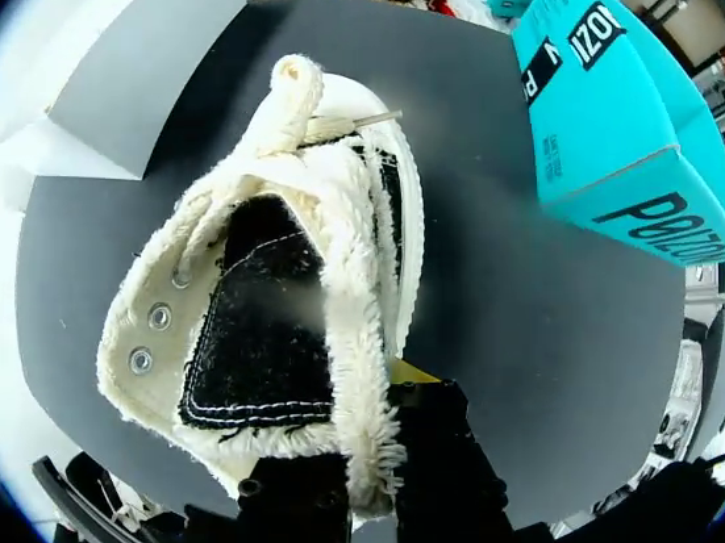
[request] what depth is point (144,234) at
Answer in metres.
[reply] about 0.20 metres
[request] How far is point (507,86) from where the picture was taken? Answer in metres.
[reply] about 0.23 metres
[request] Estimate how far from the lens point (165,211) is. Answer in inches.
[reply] about 8 inches
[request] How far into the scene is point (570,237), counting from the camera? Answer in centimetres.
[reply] about 22 centimetres
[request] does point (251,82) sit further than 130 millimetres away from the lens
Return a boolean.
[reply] true
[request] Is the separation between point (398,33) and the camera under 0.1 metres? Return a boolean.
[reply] false
